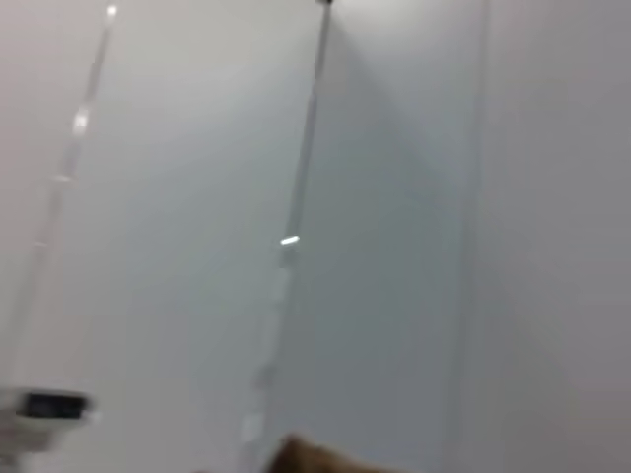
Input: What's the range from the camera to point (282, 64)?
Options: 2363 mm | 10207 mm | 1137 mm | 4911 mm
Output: 1137 mm
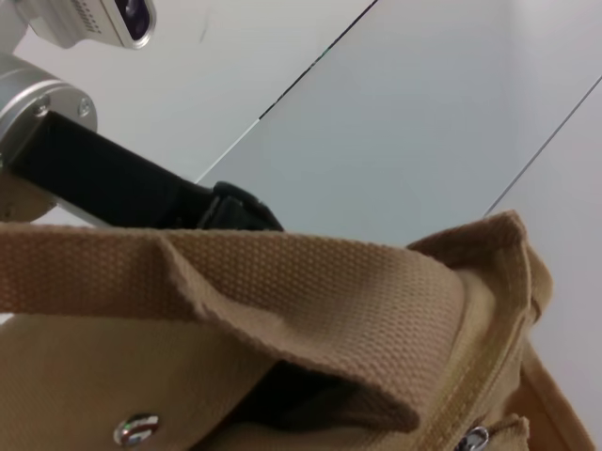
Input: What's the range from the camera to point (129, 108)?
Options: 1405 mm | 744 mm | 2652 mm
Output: 744 mm
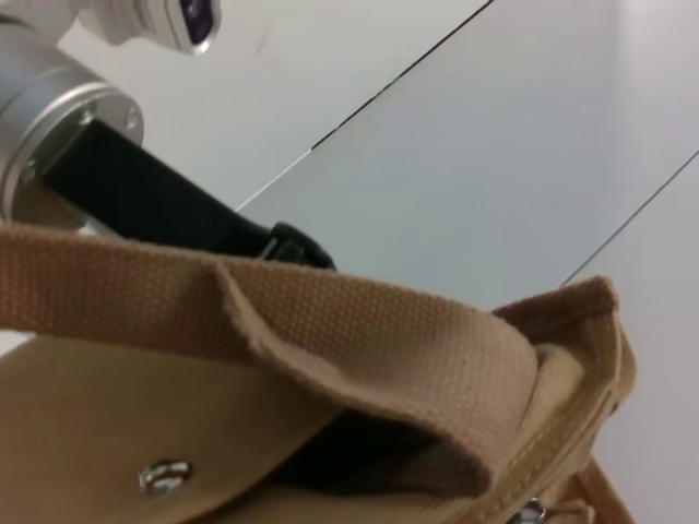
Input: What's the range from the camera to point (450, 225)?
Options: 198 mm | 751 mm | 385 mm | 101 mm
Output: 751 mm
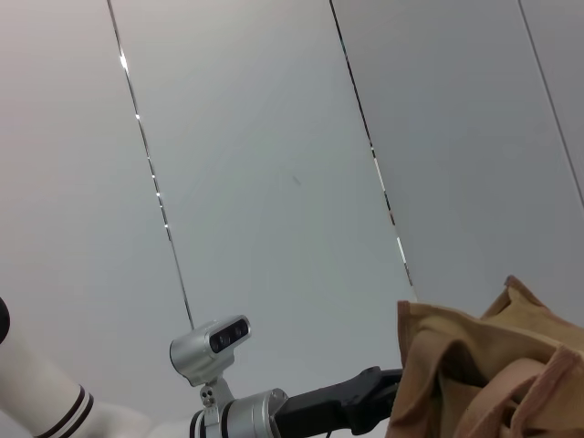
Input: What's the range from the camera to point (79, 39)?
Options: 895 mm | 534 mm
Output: 895 mm
